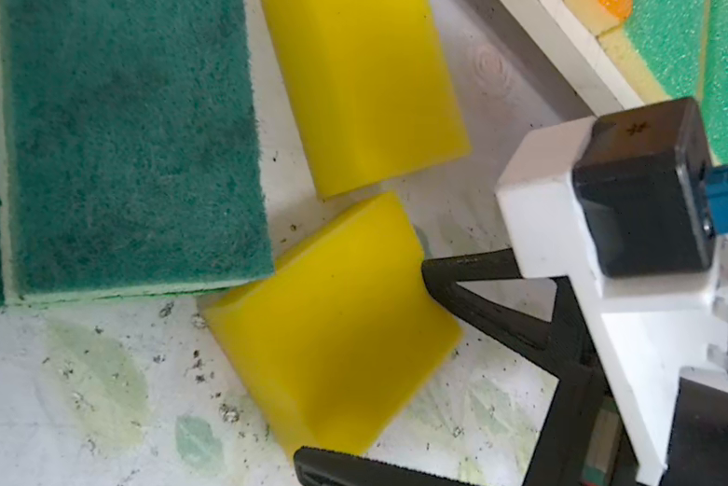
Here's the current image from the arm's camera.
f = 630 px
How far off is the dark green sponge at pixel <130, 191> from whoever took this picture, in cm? 17.3
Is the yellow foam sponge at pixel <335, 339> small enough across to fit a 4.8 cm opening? no
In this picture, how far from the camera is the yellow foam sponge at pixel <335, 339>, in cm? 23.3
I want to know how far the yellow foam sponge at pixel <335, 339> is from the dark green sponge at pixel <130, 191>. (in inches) 3.5
